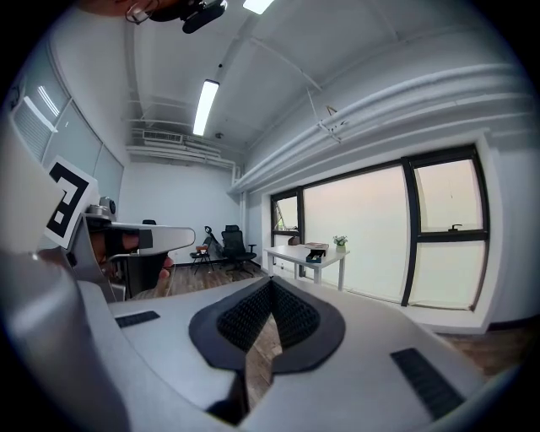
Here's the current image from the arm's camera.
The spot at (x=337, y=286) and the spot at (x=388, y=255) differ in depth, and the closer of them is the spot at (x=388, y=255).
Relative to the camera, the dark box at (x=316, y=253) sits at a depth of 1.20 m.
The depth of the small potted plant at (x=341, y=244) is 1.22 m.
